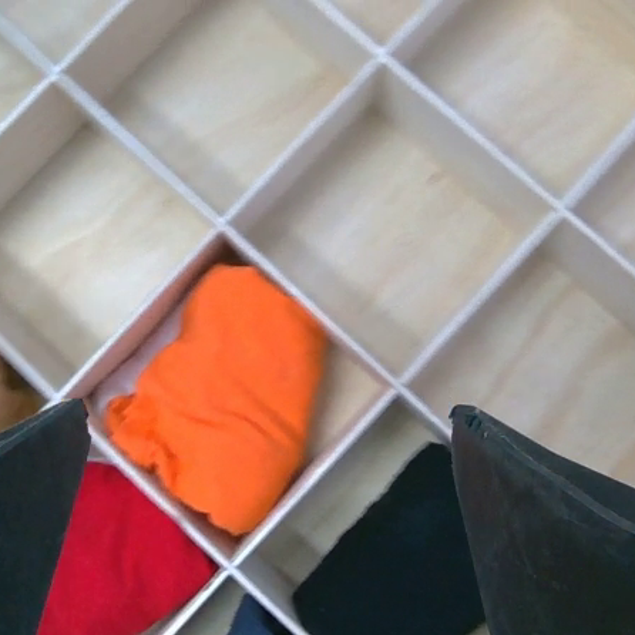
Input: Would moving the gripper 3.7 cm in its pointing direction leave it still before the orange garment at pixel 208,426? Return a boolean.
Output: true
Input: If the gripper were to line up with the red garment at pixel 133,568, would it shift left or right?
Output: Measured against the claw, the red garment at pixel 133,568 lies left.
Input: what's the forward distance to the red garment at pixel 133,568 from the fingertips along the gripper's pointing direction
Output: The remaining forward travel before the fingers are even with the red garment at pixel 133,568 is 1.5 cm.
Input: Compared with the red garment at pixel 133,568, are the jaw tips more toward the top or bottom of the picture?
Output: The jaw tips are closer to the top edge than the red garment at pixel 133,568.
